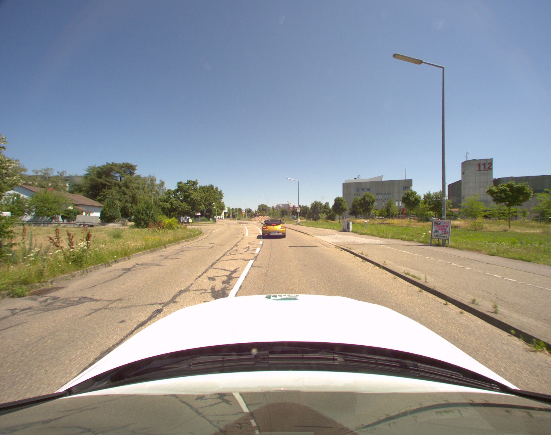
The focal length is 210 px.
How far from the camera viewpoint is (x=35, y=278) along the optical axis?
5017mm

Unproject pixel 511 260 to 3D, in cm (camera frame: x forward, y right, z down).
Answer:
(629, 710, 135)

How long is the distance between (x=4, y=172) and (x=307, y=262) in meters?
17.5

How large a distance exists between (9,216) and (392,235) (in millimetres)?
17444

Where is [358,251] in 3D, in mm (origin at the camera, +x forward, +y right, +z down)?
(8560, 3300, 1452)

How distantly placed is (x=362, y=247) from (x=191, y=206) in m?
40.9

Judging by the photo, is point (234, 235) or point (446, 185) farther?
point (234, 235)

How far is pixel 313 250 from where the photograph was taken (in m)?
9.67

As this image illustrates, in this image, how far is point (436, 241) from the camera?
10624mm

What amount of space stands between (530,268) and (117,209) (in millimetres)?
51785

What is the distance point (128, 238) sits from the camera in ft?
42.0

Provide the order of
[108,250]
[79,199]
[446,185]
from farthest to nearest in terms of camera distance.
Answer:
[79,199]
[446,185]
[108,250]

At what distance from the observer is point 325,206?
7661 cm

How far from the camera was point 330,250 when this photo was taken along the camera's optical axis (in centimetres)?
938

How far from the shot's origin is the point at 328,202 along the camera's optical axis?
3050 inches

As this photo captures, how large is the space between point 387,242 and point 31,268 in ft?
46.4

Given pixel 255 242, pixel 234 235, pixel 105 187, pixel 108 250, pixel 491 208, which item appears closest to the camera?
pixel 108 250

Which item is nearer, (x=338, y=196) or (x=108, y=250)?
(x=108, y=250)

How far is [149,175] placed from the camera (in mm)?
76533

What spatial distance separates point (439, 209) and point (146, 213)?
51269mm

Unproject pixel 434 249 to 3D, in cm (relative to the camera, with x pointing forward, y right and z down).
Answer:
(864, 650, 138)

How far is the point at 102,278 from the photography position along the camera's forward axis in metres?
5.72

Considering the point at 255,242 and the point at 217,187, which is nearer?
the point at 255,242
